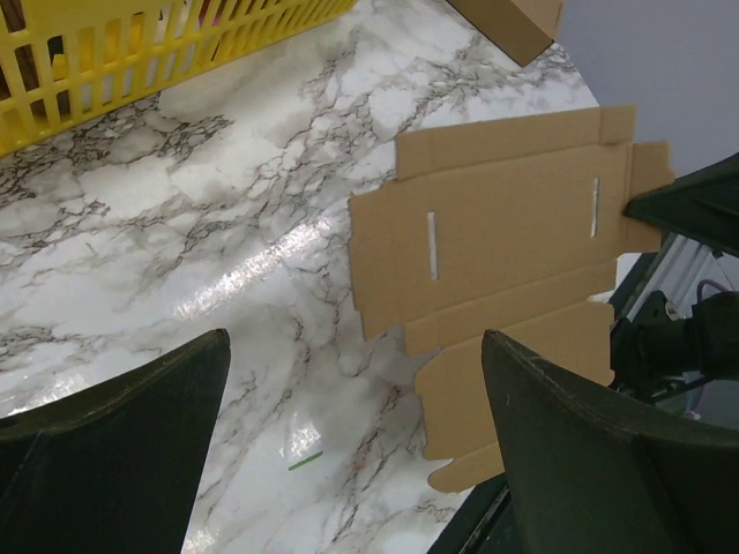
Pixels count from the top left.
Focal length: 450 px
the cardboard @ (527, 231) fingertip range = 17.2 cm.
